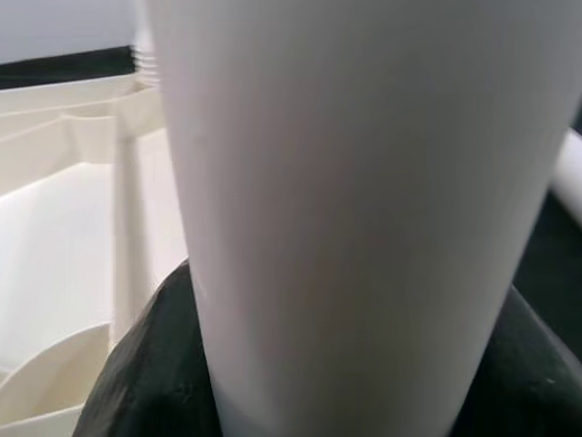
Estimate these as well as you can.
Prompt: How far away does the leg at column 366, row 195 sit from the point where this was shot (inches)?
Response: 2.0

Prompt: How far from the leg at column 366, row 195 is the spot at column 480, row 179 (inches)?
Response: 0.5

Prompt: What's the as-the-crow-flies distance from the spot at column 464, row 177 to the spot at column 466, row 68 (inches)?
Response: 0.5

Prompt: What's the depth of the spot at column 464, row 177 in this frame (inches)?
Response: 2.0

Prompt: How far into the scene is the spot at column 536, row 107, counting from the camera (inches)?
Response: 1.9

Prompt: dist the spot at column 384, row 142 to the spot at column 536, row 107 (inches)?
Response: 0.7

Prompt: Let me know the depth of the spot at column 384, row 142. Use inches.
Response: 1.9

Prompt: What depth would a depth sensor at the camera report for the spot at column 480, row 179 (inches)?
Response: 2.0

